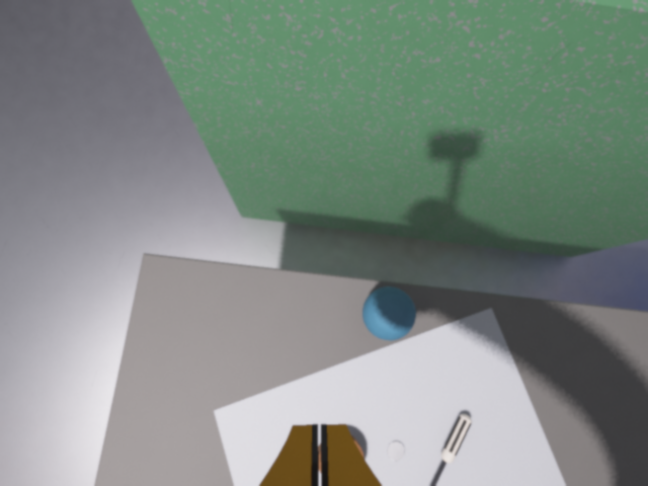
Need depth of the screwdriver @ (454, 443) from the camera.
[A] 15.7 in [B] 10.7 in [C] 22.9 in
[A] 15.7 in
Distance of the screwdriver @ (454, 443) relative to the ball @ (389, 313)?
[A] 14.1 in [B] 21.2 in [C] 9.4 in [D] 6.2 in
[D] 6.2 in
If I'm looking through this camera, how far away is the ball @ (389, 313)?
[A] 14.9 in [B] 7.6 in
[A] 14.9 in
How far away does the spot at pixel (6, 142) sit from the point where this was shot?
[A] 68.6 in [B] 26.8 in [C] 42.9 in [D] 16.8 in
[C] 42.9 in
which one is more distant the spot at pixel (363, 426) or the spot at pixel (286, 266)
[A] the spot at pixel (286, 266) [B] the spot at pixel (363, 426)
[A] the spot at pixel (286, 266)
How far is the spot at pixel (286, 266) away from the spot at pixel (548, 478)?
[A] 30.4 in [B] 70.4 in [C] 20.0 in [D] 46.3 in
[A] 30.4 in
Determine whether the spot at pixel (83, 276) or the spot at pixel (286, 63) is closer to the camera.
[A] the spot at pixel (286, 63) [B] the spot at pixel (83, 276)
[A] the spot at pixel (286, 63)
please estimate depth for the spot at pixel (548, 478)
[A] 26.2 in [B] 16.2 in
[B] 16.2 in
